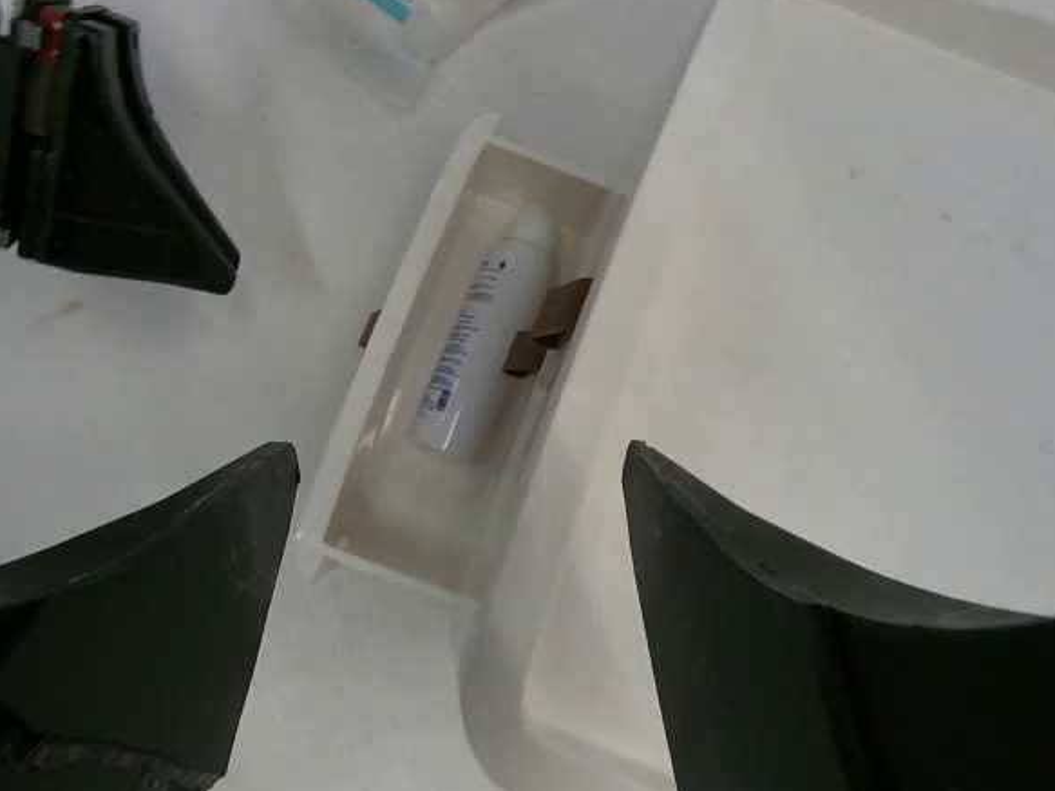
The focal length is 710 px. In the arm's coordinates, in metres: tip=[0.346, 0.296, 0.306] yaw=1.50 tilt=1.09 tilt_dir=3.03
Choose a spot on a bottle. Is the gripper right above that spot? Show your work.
Bottle: pixel (465, 393)
Going straight down, the gripper lands at: (439, 501)
Gap right in the image ≈ 0.013 m
Gap up in the image ≈ 0.058 m
Image right, in the arm's axes = (cos(yaw), sin(yaw)) = (cos(1.50), sin(1.50)) = (0.071, 0.997)
Image up, in the arm's axes = (-sin(yaw), cos(yaw)) = (-0.997, 0.071)
Move = gap right × image right + gap up × image up = 0.013 × (0.071, 0.997) + 0.058 × (-0.997, 0.071) = (-0.057, 0.017) m
Target = tip + move = (0.346, 0.296) + (-0.057, 0.017) = (0.289, 0.313) m
Distance to move = √((-0.057)² + 0.017²) = 0.059 m
Lined up (within 0.02 m)? 0.059 ≥ 0.02, so no
